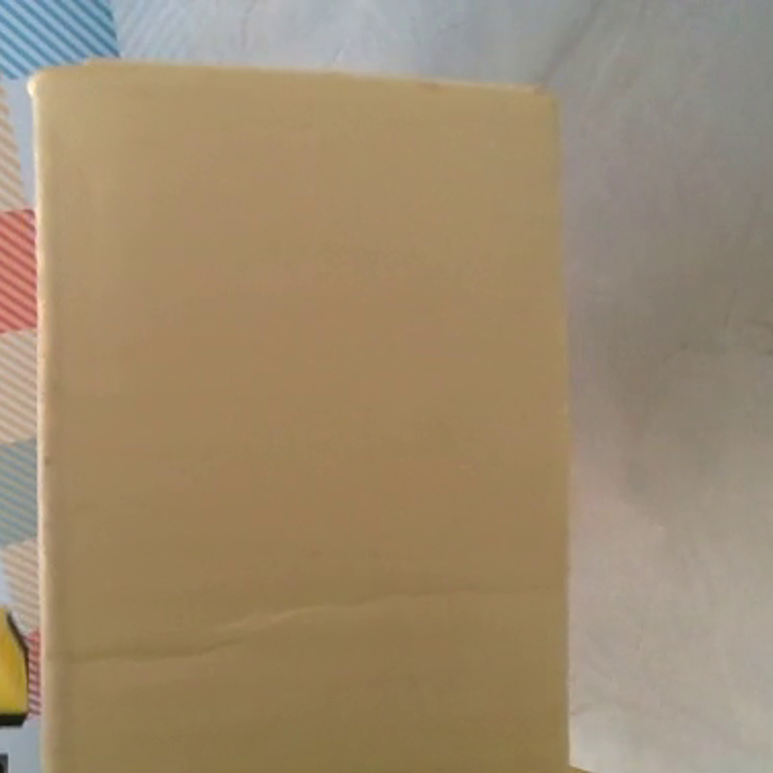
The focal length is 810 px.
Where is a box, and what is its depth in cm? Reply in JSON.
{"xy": [299, 517], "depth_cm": 5.9}
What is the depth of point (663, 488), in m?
0.169
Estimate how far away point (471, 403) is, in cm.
6.0
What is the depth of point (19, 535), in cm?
68.0
